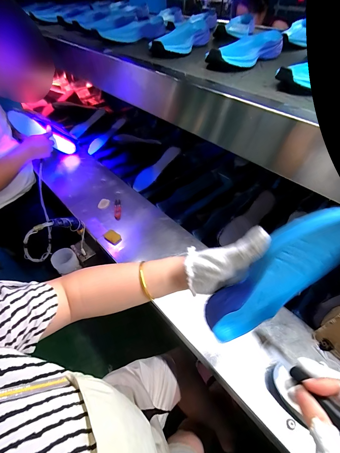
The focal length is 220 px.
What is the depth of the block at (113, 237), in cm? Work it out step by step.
Endpoints: (105, 232), (119, 242)
True size: about 5.5 cm
Size in pixels = sqrt((119 - 105)^2 + (242 - 232)^2) = 17 px
Depth = focal length * true size / size in pixels = 220 * 5.5 / 17 = 71.2 cm
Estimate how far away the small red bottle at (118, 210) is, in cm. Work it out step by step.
Endpoints: (117, 199), (117, 220)
True size: about 7.4 cm
Size in pixels = 220 - 199 = 21 px
Depth = focal length * true size / size in pixels = 220 * 7.4 / 21 = 77.5 cm
